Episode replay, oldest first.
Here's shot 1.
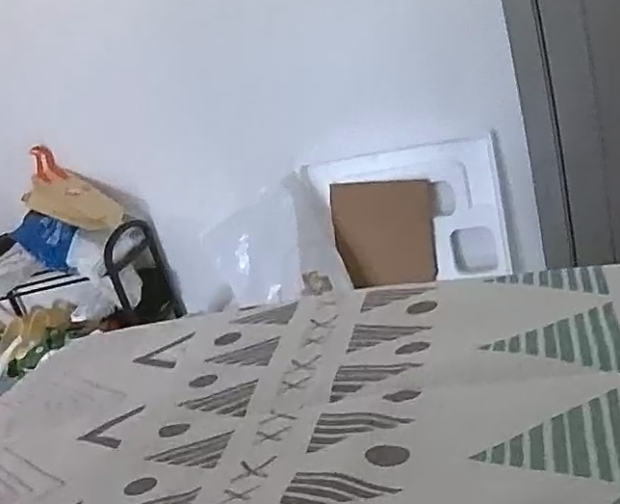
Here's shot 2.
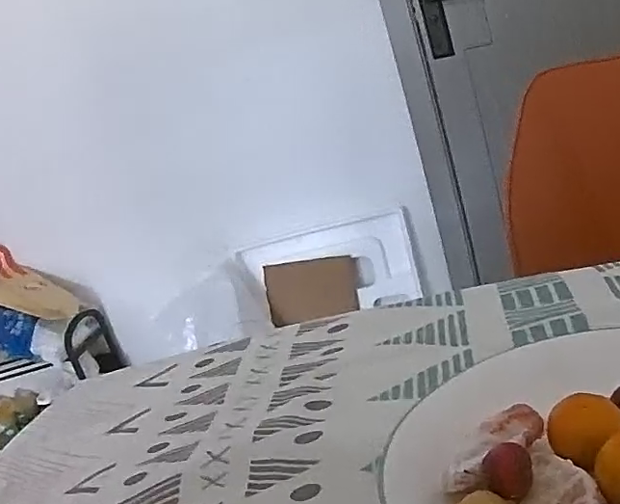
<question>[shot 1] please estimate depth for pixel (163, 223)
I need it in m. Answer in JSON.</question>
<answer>{"estimate_m": 1.92}</answer>
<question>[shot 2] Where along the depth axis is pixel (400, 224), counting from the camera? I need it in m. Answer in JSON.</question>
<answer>{"estimate_m": 1.81}</answer>
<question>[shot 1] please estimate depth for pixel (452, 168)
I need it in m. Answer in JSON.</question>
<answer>{"estimate_m": 1.60}</answer>
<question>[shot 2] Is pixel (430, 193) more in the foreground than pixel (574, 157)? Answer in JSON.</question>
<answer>{"estimate": false}</answer>
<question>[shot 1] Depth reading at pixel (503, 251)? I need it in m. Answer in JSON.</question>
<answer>{"estimate_m": 1.62}</answer>
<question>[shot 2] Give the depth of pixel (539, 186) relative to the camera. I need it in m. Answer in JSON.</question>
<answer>{"estimate_m": 0.76}</answer>
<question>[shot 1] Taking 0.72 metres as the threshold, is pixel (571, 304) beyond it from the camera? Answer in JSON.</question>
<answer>{"estimate": false}</answer>
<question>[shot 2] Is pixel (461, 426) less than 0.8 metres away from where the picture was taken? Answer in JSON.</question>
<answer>{"estimate": true}</answer>
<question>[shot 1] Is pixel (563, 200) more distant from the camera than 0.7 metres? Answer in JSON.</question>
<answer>{"estimate": true}</answer>
